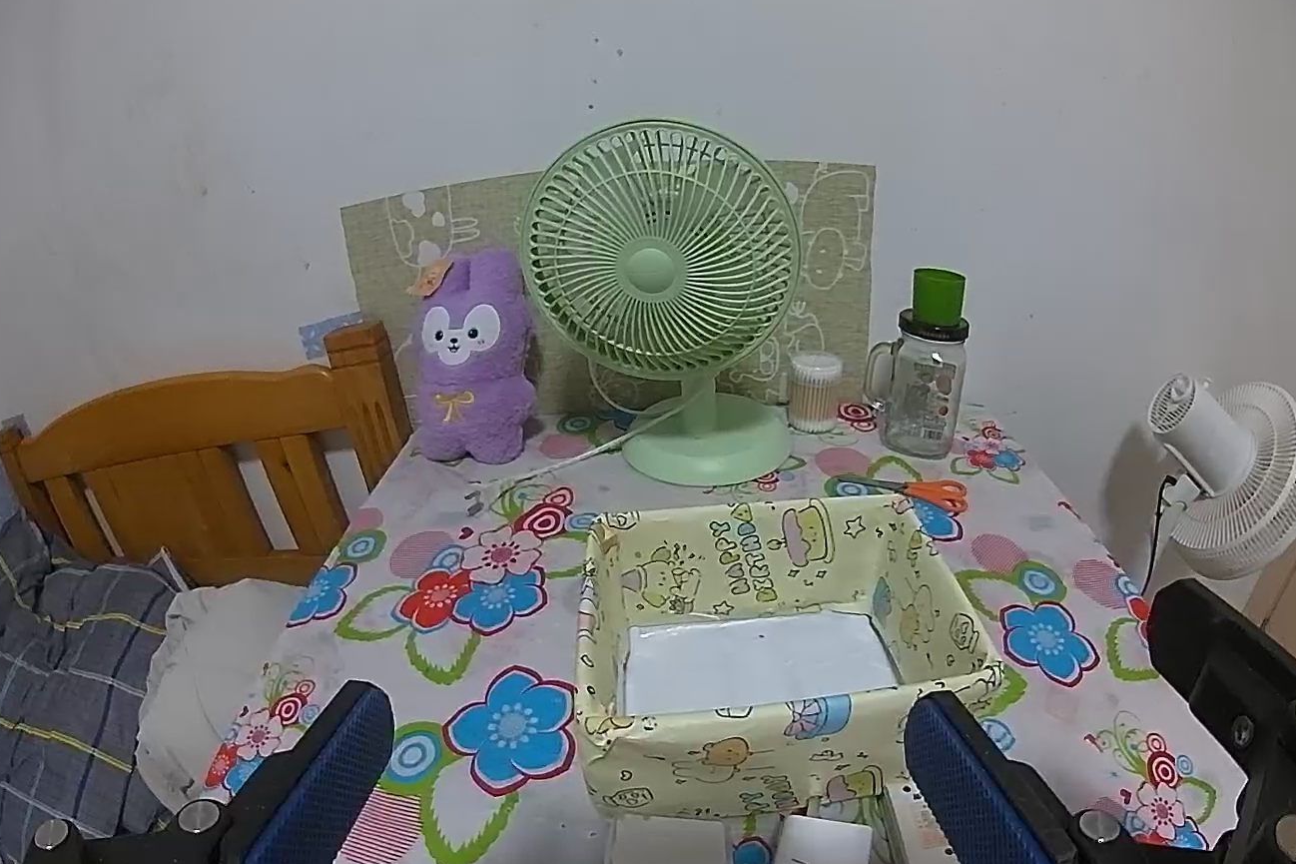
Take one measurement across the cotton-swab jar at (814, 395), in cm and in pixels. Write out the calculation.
Actual size ~ 8.6 cm
Edges: (813, 431), (817, 352)
Size in the image = sqrt((817 - 813)**2 + (431 - 352)**2) = 79 px
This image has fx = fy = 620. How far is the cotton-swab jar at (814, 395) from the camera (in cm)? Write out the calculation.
Distance from the camera = focal length * actual size / size in the image = 620 * 8.6 / 79 = 67.5 cm
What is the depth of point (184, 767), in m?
0.41
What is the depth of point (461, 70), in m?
0.50
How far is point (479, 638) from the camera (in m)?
0.42
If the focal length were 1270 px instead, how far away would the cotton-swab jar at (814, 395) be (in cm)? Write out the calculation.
Distance from the camera = focal length * actual size / size in the image = 1270 * 8.6 / 79 = 138.3 cm
